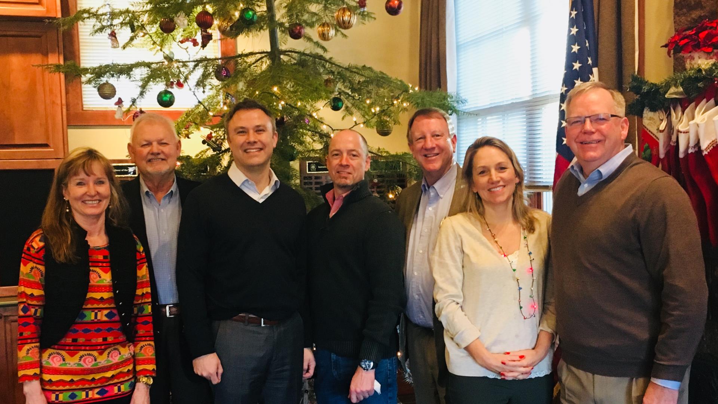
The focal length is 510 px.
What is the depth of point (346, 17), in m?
2.416
